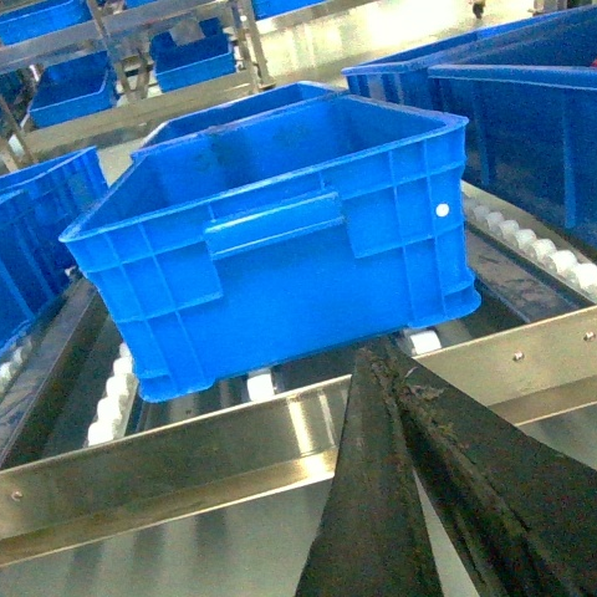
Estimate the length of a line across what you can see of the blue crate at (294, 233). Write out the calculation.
True size ≈ 29.1 cm
Opposite edges: (100, 289), (459, 187)
Size in pixels = sqrt((459 - 100)^2 + (289 - 187)^2) = 373 px
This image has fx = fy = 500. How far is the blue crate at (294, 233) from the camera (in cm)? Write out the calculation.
Depth = focal length * true size / size in pixels = 500 * 29.1 / 373 = 39.0 cm
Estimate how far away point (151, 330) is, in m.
0.409
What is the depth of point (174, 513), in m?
0.400
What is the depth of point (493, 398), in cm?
38.7
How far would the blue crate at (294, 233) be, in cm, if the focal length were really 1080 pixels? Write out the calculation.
Depth = focal length * true size / size in pixels = 1080 * 29.1 / 373 = 84.3 cm
